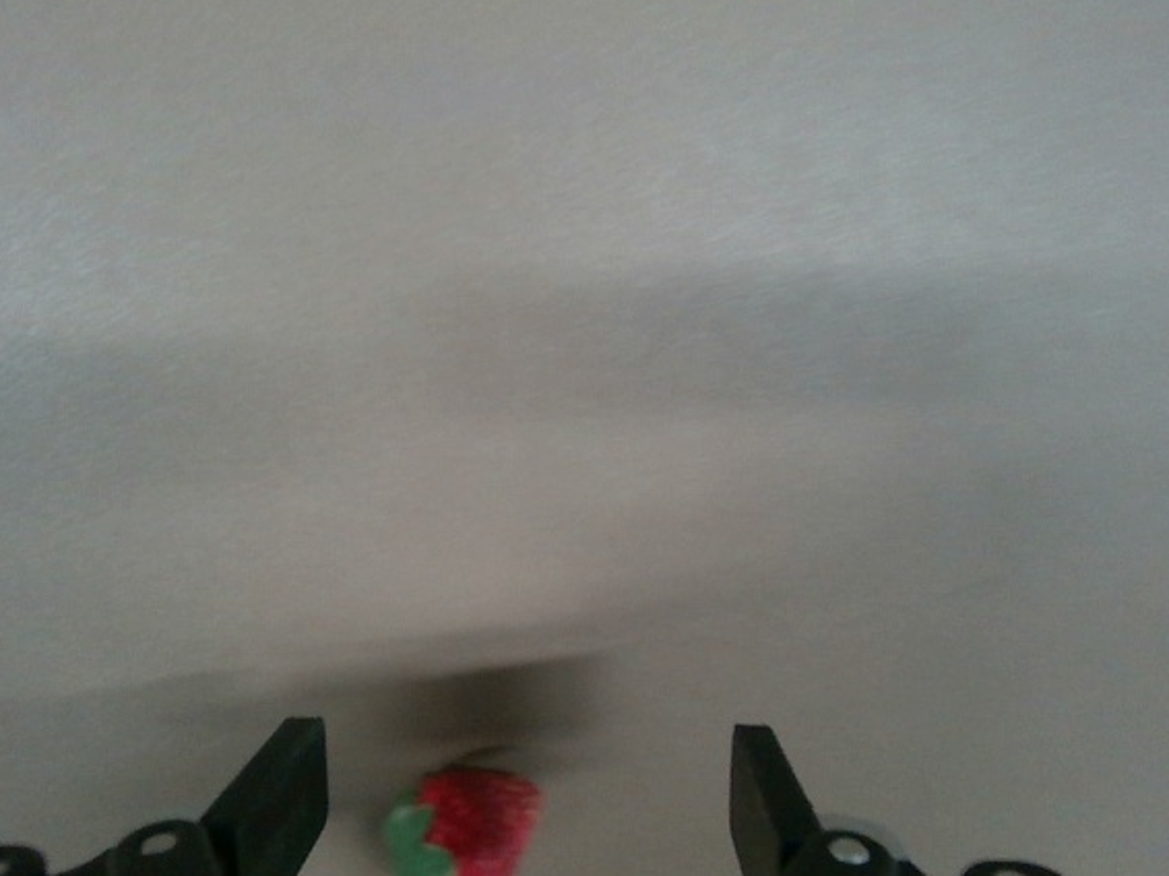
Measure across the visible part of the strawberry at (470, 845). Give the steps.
Physical size ≈ 2.9 cm
Opposite edges: (390, 812), (516, 865)
Size in the image = √((516 − 390)² + (865 − 812)²) = 137 px
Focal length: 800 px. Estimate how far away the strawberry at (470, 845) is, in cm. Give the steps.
Depth = focal length × physical size / size in the image = 800 × 2.9 / 137 = 16.9 cm
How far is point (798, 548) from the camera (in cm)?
19.5
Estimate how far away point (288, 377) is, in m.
0.16
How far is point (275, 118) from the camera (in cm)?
15.4
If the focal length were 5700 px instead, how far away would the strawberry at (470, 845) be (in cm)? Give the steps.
Depth = focal length × physical size / size in the image = 5700 × 2.9 / 137 = 120.7 cm
